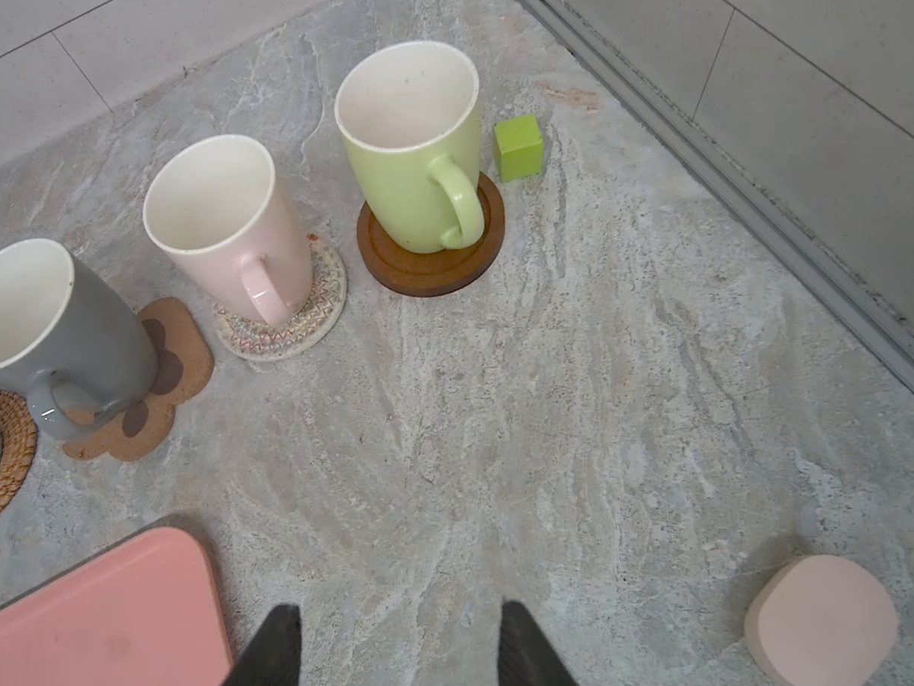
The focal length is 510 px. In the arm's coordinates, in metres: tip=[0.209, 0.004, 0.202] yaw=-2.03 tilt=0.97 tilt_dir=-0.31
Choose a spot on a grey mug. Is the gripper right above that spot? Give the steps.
Grey mug: pixel (58, 327)
Spot straight below the gripper: (476, 630)
Error right in the image ≈ -0.206 m
Error up in the image ≈ 0.133 m
Image right, in the arm's axes = (cos(yaw), sin(yaw)) = (cos(-2.03), sin(-2.03)) = (-0.443, -0.896)
Image up, in the arm's axes = (-sin(yaw), cos(yaw)) = (0.896, -0.443)
Move = error right × image right + error up × image up = -0.206 × (-0.443, -0.896) + 0.133 × (0.896, -0.443) = (0.210, 0.126) m
New position = tip + move = (0.209, 0.004) + (0.210, 0.126) = (0.419, 0.130) m
Distance to move = √(0.210² + 0.126²) = 0.245 m
Lined up (within 0.02 m)? 0.245 ≥ 0.02, so no
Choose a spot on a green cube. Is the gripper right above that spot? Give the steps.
Green cube: pixel (516, 148)
Spot straight below the gripper: (476, 630)
Error right in the image ≈ 0.051 m
Error up in the image ≈ 0.280 m
Image right, in the arm's axes = (cos(yaw), sin(yaw)) = (cos(-2.03), sin(-2.03)) = (-0.443, -0.896)
Image up, in the arm's axes = (-sin(yaw), cos(yaw)) = (0.896, -0.443)
Move = error right × image right + error up × image up = 0.051 × (-0.443, -0.896) + 0.280 × (0.896, -0.443) = (0.228, -0.170) m
New position = tip + move = (0.209, 0.004) + (0.228, -0.170) = (0.437, -0.166) m
Distance to move = √(0.228² + (-0.170)²) = 0.284 m
Lined up (within 0.02 m)? 0.284 ≥ 0.02, so no
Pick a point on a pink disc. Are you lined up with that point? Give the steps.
Pink disc: pixel (821, 629)
Spot straight below the gripper: (476, 630)
Error right in the image ≈ 0.151 m
Error up in the image ≈ 0.001 m
Image right, in the arm's axes = (cos(yaw), sin(yaw)) = (cos(-2.03), sin(-2.03)) = (-0.443, -0.896)
Image up, in the arm's axes = (-sin(yaw), cos(yaw)) = (0.896, -0.443)
Move = error right × image right + error up × image up = 0.151 × (-0.443, -0.896) + 0.001 × (0.896, -0.443) = (-0.066, -0.136) m
New position = tip + move = (0.209, 0.004) + (-0.066, -0.136) = (0.143, -0.132) m
Distance to move = √((-0.066)² + (-0.136)²) = 0.151 m
Lined up (within 0.02 m)? 0.151 ≥ 0.02, so no
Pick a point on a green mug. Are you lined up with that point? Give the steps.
Green mug: pixel (414, 153)
Spot straight below the gripper: (476, 630)
Error right in the image ≈ -0.009 m
Error up in the image ≈ 0.208 m
Image right, in the arm's axes = (cos(yaw), sin(yaw)) = (cos(-2.03), sin(-2.03)) = (-0.443, -0.896)
Image up, in the arm's axes = (-sin(yaw), cos(yaw)) = (0.896, -0.443)
Move = error right × image right + error up × image up = -0.009 × (-0.443, -0.896) + 0.208 × (0.896, -0.443) = (0.190, -0.084) m
New position = tip + move = (0.209, 0.004) + (0.190, -0.084) = (0.399, -0.080) m
Distance to move = √(0.190² + (-0.084)²) = 0.208 m
Lined up (within 0.02 m)? 0.208 ≥ 0.02, so no
